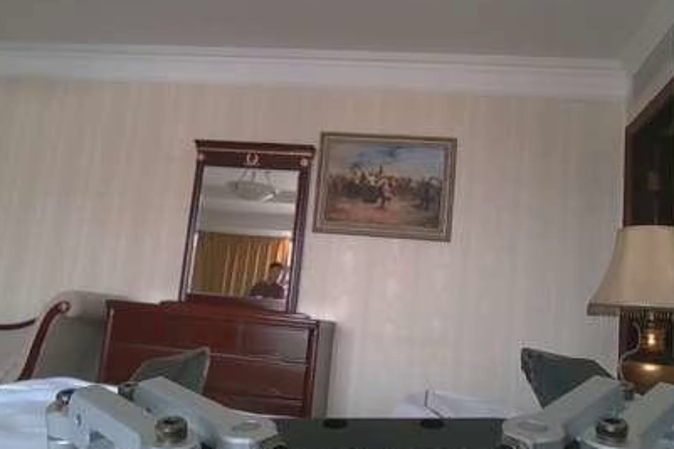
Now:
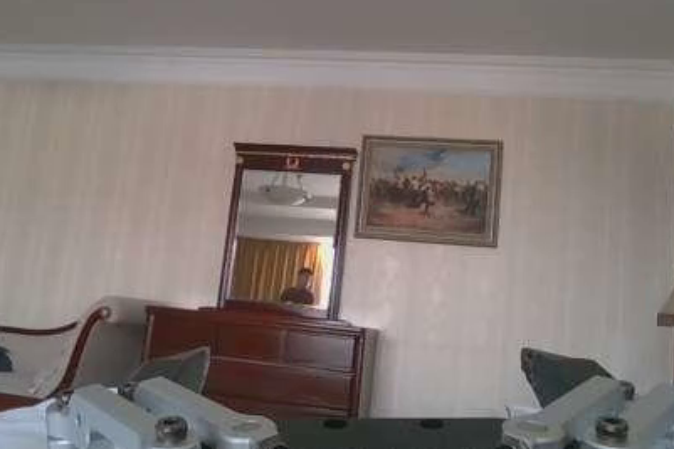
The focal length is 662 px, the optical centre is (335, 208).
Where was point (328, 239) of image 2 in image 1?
[286, 233]
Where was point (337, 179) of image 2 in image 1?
[295, 175]
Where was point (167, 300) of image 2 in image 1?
[128, 294]
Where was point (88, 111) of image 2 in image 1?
[51, 109]
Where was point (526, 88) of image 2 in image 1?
[480, 86]
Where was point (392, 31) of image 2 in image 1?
[347, 30]
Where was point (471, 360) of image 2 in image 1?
[425, 351]
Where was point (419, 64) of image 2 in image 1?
[376, 63]
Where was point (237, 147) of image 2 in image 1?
[198, 143]
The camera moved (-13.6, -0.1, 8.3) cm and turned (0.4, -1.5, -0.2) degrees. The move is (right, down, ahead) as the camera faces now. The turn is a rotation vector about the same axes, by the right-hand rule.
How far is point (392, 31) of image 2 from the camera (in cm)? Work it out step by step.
In image 1: (347, 30)
Lens distortion: small
With the camera's turn undone = (347, 30) rotated by (-0.4, 1.5, 0.2) degrees = (365, 35)
Disparity in x = 365 − 392 = -27 px
Pixels from centre = 365 − 335 = 30 px
Depth = (focal length × move right − pixels from centre × move ahead) ÷ disparity = (662 × (-13.6) − 30 × 8.3) ÷ (-27) = (-9003.2 − 249) ÷ (-27) = -9252.2 ÷ (-27) = 342.7 cm
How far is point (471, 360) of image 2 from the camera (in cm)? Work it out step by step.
In image 1: (425, 351)
Lens distortion: small
With the camera's turn undone = (425, 351) rotated by (-0.4, 1.5, 0.2) degrees = (442, 357)
Disparity in x = 442 − 471 = -29 px
Pixels from centre = 442 − 335 = 107 px
Depth = (focal length × move right − pixels from centre × move ahead) ÷ disparity = (662 × (-13.6) − 107 × 8.3) ÷ (-29) = (-9003.2 − 888.1) ÷ (-29) = -9891.3 ÷ (-29) = 341.1 cm
